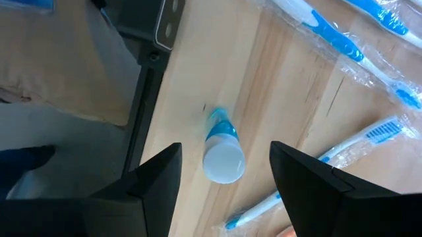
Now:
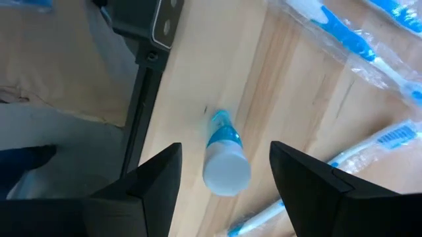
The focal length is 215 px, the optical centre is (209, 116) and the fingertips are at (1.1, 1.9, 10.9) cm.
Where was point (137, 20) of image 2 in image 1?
[141, 24]
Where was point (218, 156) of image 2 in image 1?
[216, 147]
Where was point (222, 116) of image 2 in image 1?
[220, 113]
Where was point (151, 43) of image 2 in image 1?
[154, 45]
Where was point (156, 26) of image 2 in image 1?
[159, 30]
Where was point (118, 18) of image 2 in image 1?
[123, 22]
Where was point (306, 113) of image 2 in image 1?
[299, 110]
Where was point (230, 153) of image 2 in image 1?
[227, 145]
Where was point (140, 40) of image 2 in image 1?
[142, 42]
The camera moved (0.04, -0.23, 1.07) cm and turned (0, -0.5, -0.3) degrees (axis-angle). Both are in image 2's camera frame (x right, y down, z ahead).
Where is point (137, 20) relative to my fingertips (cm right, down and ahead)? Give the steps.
Same point in image 1: (141, 24)
Lens distortion: small
Corrected for the turn = (141, 24) rotated by (0, 0.5, 0.3) degrees = (144, 24)
Disparity in x = 144 - 137 = 7 px, too small to triangulate
Depth ≈ 11.4 cm
Right of the camera = (x - centre x) · depth / focal length = (137 - 209) · 11.4 / 215 = -3.8 cm
Down from the camera = (y - centre y) · depth / focal length = (20 - 116) · 11.4 / 215 = -5.1 cm
From the fingertips = (right, down, depth) - fingertips = (-3.8, -5.1, 11.4) - (1.1, 1.9, 10.9) = (-4.9, -7.0, 0.5) cm
Between the fingers? no
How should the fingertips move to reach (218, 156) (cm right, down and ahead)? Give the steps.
Same point in image 1: (216, 147)
Lens distortion: small
Corrected for the turn = (216, 147) rotated by (0, 0.5, 0.3) degrees = (218, 147)
Disparity in y = 147 - 156 = -9 px, too small to triangulate
Depth ≈ 9.0 cm
Right of the camera = (x - centre x) · depth / focal length = (218 - 209) · 9.0 / 215 = 0.4 cm
Down from the camera = (y - centre y) · depth / focal length = (156 - 116) · 9.0 / 215 = 1.7 cm
From the fingertips = (right, down, depth) - fingertips = (0.4, 1.7, 9.0) - (1.1, 1.9, 10.9) = (-0.7, -0.2, -1.9) cm
Between the fingers? yes
